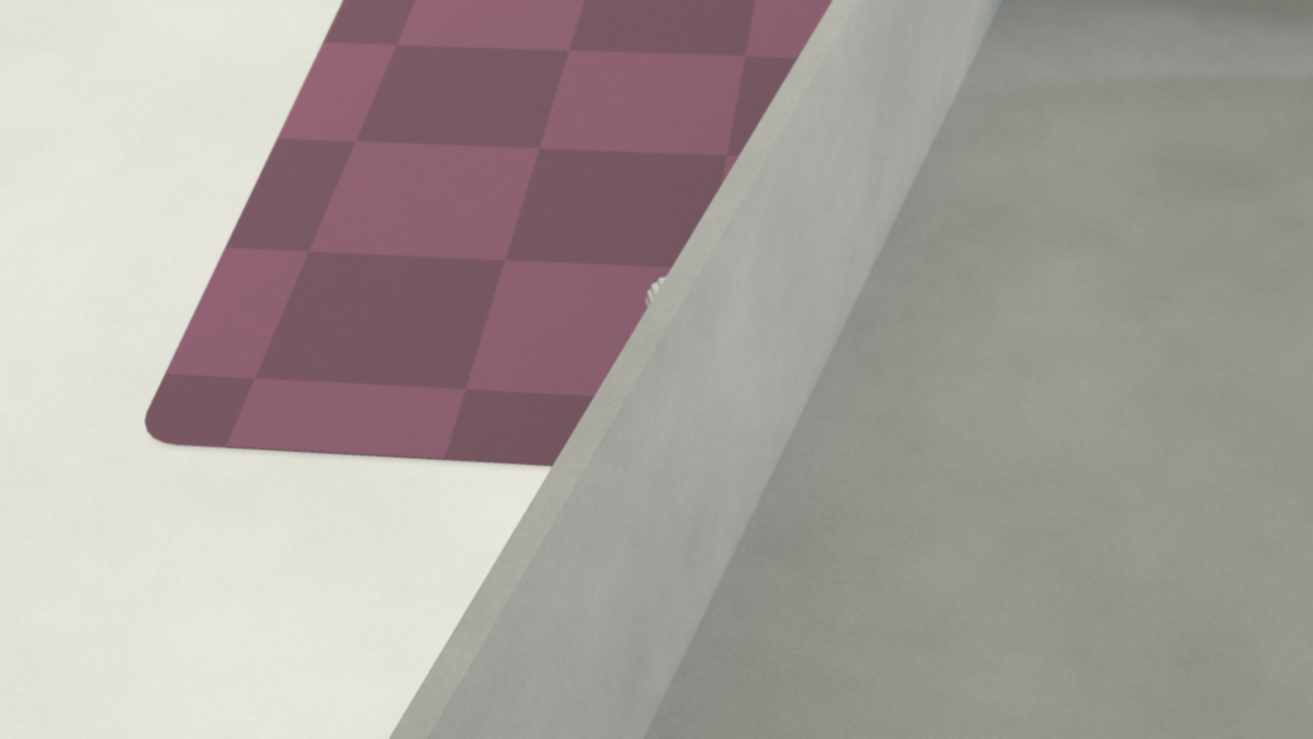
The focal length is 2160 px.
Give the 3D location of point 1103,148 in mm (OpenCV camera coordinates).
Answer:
(100, -50, 485)

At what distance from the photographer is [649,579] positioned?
0.341m

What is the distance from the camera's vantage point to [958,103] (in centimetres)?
50.2

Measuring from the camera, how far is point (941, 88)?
0.487m

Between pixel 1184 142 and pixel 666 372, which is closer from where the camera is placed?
pixel 666 372

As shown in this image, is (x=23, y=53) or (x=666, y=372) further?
(x=23, y=53)

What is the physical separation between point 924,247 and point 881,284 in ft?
0.053

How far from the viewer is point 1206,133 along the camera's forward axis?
1.600ft

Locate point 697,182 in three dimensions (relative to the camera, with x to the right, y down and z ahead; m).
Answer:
(0.009, -0.042, 0.485)

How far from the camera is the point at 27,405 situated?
434 mm

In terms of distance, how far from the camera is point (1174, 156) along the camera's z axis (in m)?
0.481

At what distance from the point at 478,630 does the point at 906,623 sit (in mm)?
118

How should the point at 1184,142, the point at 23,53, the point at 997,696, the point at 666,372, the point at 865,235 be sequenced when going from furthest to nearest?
the point at 23,53
the point at 1184,142
the point at 865,235
the point at 997,696
the point at 666,372

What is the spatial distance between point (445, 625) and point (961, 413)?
10.9 centimetres

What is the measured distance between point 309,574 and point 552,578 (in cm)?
10.9

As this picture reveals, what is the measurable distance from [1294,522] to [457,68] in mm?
237

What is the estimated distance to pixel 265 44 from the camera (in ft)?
1.775

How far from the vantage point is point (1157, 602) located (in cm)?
37.5

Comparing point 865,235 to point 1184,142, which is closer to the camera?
point 865,235

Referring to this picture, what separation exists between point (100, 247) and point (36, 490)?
79mm

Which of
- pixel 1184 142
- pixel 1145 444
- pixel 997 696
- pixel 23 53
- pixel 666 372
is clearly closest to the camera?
pixel 666 372

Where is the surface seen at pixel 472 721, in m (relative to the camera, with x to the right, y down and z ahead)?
(-0.024, 0.045, 0.277)

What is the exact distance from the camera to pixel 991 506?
15.58 inches
